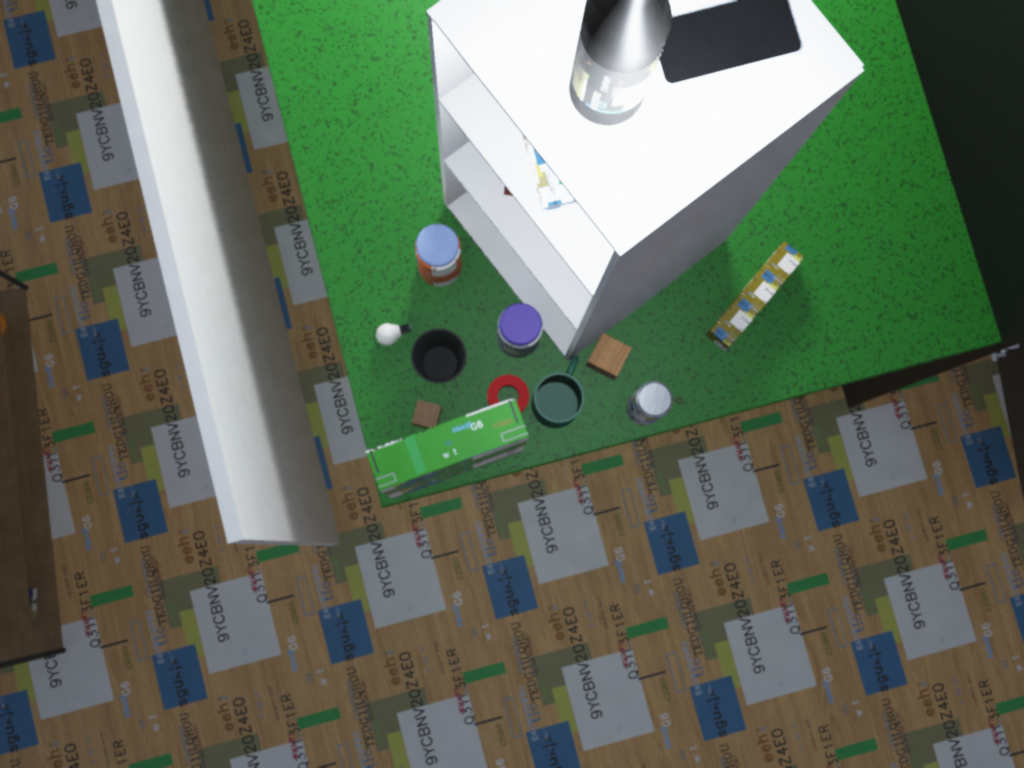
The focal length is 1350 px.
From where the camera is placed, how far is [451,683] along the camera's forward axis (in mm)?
2857

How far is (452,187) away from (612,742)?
1.385 m

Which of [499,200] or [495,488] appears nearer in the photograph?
[499,200]

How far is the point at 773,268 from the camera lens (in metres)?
2.040

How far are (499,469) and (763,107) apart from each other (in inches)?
33.49

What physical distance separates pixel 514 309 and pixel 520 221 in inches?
6.42

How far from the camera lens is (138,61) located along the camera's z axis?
184.5 centimetres

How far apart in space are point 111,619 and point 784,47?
2.058 metres

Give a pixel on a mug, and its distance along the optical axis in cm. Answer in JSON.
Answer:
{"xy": [558, 398], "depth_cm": 204.9}

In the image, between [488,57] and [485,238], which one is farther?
[485,238]

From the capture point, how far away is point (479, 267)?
207.5 cm

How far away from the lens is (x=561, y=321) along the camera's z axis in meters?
2.059

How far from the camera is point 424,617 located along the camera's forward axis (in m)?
2.872

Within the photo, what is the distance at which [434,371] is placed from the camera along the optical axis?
2049mm

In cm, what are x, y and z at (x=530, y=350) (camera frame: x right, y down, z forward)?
(2.7, -5.0, 200.8)

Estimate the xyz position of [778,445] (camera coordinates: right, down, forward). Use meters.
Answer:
(0.579, 0.134, 2.938)

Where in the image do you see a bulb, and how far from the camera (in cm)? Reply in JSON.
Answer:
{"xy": [391, 333], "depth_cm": 202.7}

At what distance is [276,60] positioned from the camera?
2106mm

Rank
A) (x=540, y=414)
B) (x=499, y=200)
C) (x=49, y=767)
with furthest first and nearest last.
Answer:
(x=49, y=767) > (x=540, y=414) > (x=499, y=200)
